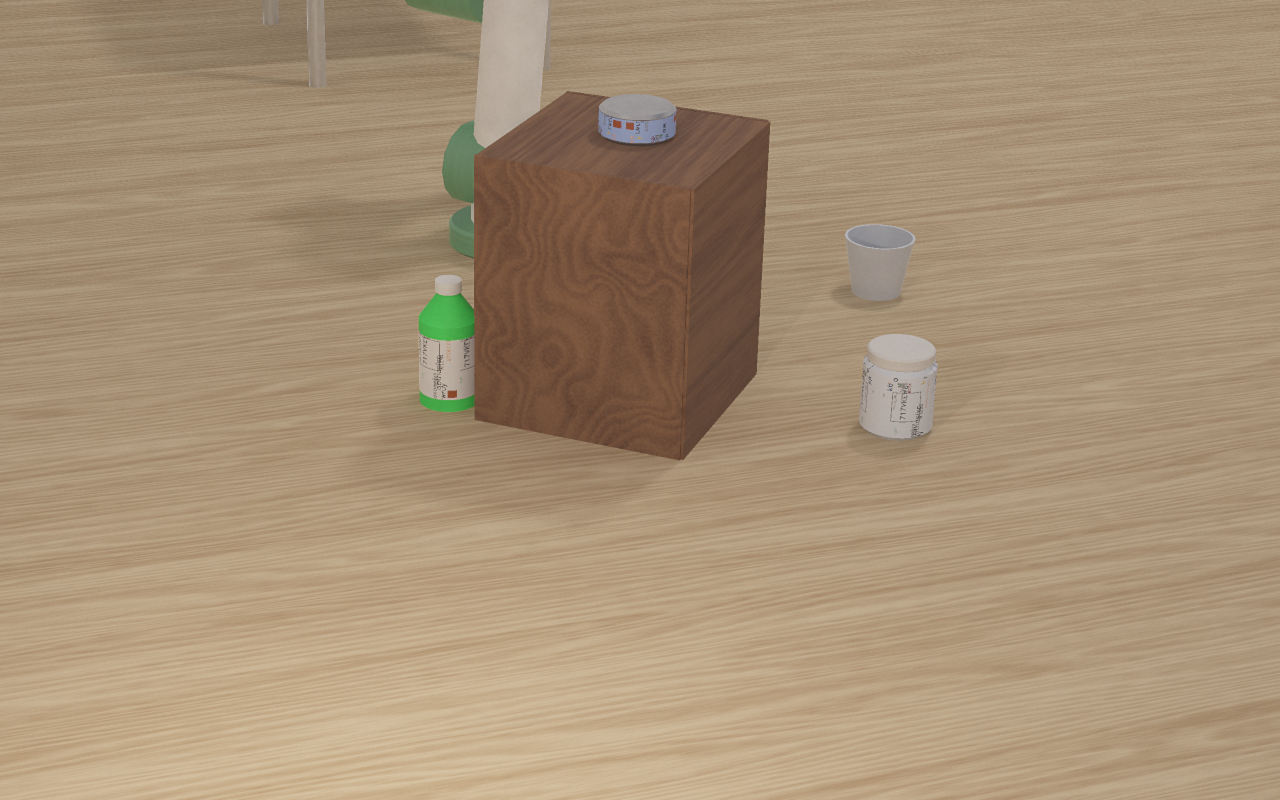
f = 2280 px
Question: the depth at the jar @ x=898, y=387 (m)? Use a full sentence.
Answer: In camera coordinates, the jar @ x=898, y=387 has a depth of 2.52 m.

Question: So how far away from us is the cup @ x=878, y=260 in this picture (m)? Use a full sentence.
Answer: In camera coordinates, the cup @ x=878, y=260 has a depth of 2.89 m.

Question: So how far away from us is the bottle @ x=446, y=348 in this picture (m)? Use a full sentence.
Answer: The camera sees the bottle @ x=446, y=348 at a depth of 2.56 m.

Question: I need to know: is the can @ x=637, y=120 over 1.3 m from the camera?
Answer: Yes

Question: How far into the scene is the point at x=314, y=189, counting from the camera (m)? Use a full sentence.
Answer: Along the camera's viewing axis, the point at x=314, y=189 is 3.25 m out.

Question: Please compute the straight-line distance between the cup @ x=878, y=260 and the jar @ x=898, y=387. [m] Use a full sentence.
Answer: A string stretched from the cup @ x=878, y=260 to the jar @ x=898, y=387 would measure 0.41 m.

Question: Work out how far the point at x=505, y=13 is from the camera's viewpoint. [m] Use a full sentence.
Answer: The point at x=505, y=13 is at a depth of 2.92 m.

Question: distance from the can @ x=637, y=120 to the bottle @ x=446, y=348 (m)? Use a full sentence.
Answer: The actual distance between the can @ x=637, y=120 and the bottle @ x=446, y=348 is close to 0.34 m.

